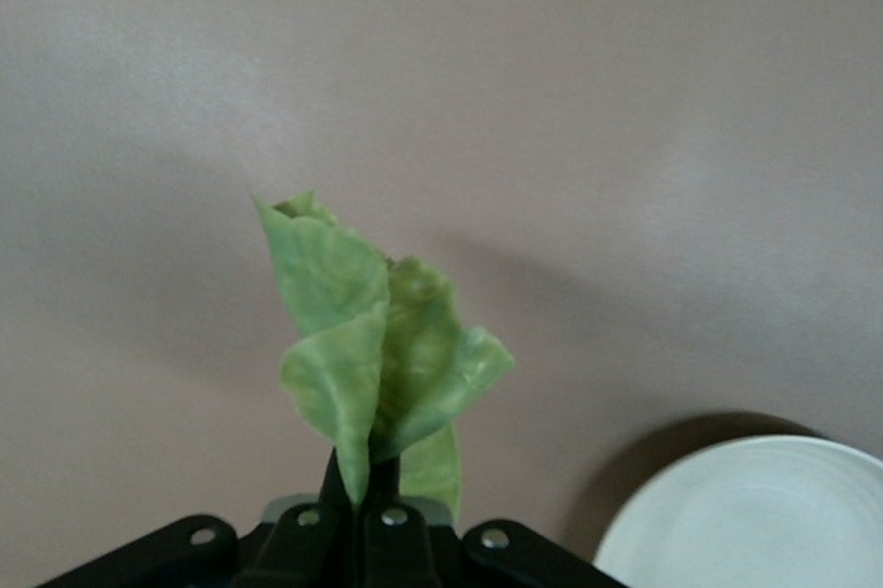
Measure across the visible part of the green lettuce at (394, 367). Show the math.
Actual size ≈ 8.4 cm
Endpoints: (294, 198), (459, 476)
Size in the image = √((459 − 294)² + (476 − 198)²) = 323 px
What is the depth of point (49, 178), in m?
0.336
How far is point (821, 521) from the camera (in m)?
0.336
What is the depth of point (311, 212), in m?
0.161
